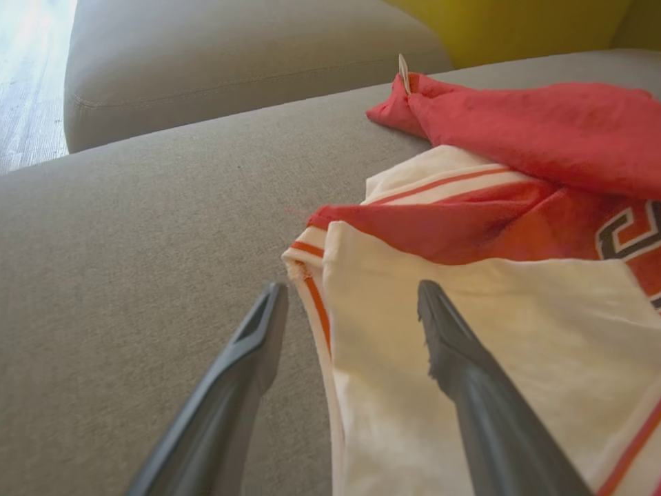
(1) How far does the point at (x=337, y=245) sit from the point at (x=331, y=103), in m? Number only.
Solution: 0.195
(2) Looking at this photo, what's the depth of the point at (x=331, y=103), in m? Number only.
Solution: 0.288
(3) Let me know the depth of the point at (x=239, y=268). Measure in m. Number only.
Solution: 0.163
(4) Depth of the point at (x=337, y=245) from the viewer, in m? Number only.
Solution: 0.134
(5) How far from the camera would you say the point at (x=625, y=287) is, in m? Number only.
Solution: 0.113
